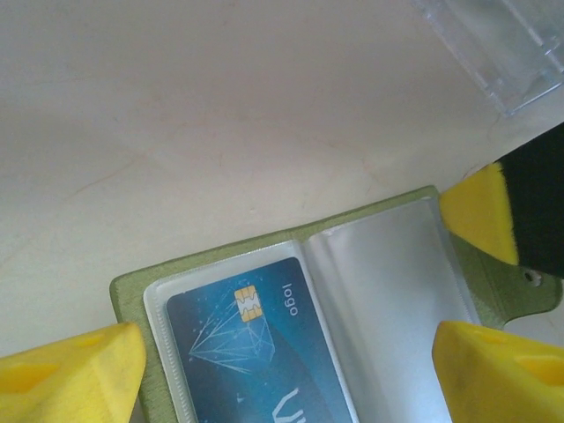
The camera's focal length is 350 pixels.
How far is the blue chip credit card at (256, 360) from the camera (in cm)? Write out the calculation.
Real span ≈ 5.5 cm
Edges: (187, 384), (326, 338)
Span in the image = √((326 - 187)² + (384 - 338)²) = 146 px
Depth = focal length × real span / span in the image = 350 × 5.5 / 146 = 13.2 cm
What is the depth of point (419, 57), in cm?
19.9
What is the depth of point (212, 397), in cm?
12.2
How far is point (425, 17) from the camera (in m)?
0.207
